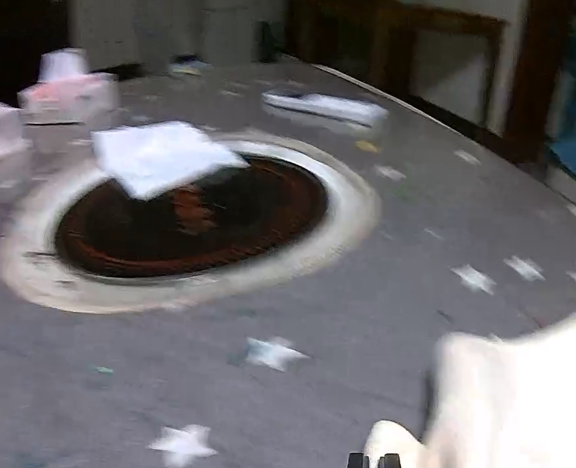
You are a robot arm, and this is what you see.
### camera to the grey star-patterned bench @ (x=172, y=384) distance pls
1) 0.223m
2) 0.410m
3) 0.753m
1) 0.223m

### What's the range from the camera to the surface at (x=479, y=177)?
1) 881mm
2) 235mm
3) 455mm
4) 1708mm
3) 455mm

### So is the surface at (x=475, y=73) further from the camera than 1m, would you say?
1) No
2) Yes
2) Yes

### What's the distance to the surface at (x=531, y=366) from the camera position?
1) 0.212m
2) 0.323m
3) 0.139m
1) 0.212m

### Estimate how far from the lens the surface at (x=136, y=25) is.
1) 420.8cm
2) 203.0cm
1) 420.8cm

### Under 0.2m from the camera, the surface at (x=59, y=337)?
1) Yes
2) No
2) No

